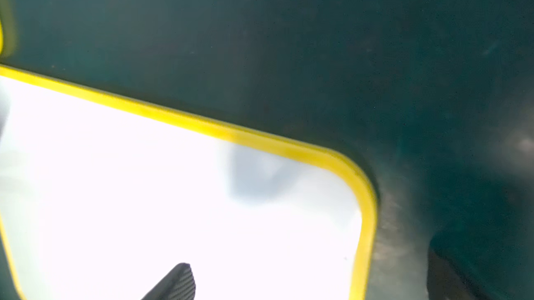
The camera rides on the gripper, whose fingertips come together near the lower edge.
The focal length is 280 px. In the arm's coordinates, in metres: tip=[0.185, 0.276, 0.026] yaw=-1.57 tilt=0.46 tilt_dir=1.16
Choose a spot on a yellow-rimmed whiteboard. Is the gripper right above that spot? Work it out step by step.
Yellow-rimmed whiteboard: pixel (131, 187)
Spot straight below the gripper: (323, 246)
Error right in the picture ≈ -0.112 m
Error up in the picture ≈ 0.001 m
Picture right, in the arm's axes = (cos(yaw), sin(yaw)) = (cos(-1.57), sin(-1.57)) = (0.001, -1.000)
Picture up, in the arm's axes = (-sin(yaw), cos(yaw)) = (1.000, 0.001)
Move = error right × picture right + error up × picture up = -0.112 × (0.001, -1.000) + 0.001 × (1.000, 0.001) = (0.001, 0.112) m
Goal = tip + move = (0.185, 0.276) + (0.001, 0.112) = (0.186, 0.388) m
Length of the move = √(0.001² + 0.112²) = 0.112 m
Lined up (within 0.02 m)? 0.112 ≥ 0.02, so no
